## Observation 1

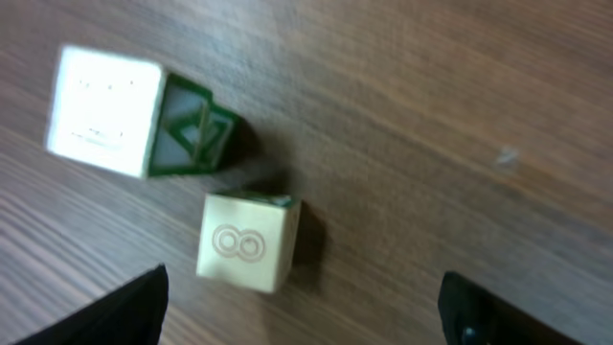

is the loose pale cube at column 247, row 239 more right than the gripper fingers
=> nope
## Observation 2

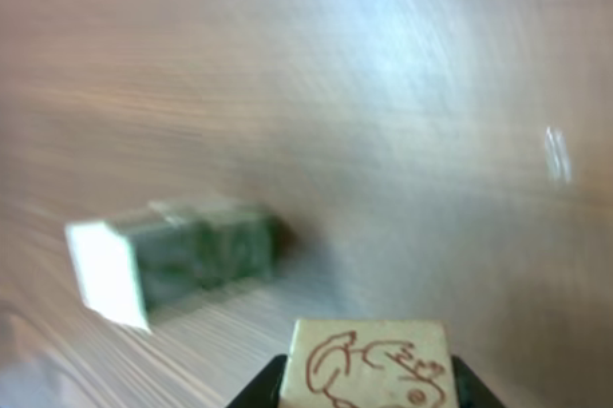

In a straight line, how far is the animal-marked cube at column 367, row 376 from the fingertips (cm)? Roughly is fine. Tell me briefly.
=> Approximately 2 cm.
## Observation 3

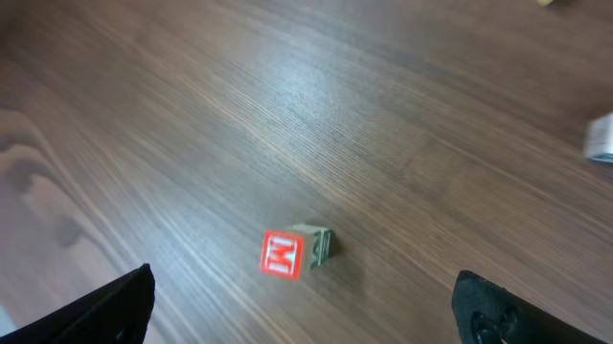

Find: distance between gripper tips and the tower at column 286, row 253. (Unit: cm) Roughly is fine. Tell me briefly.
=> About 13 cm straight-line.
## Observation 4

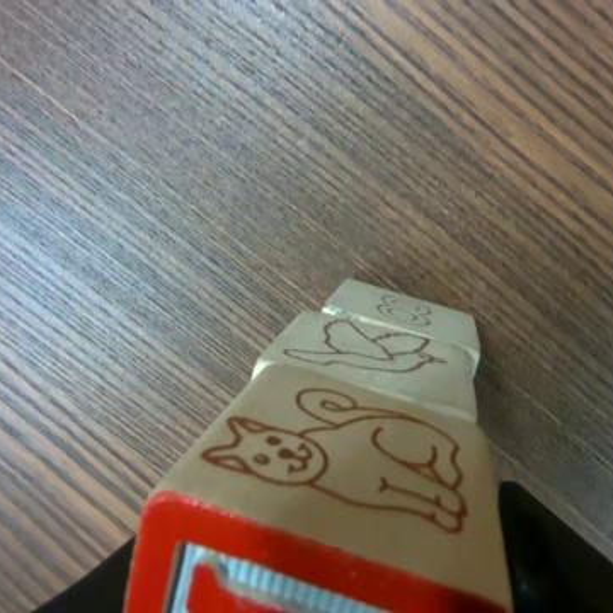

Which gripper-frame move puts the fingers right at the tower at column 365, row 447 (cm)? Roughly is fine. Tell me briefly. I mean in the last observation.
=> I'd say 0 cm right, 3 cm up and 2 cm back.
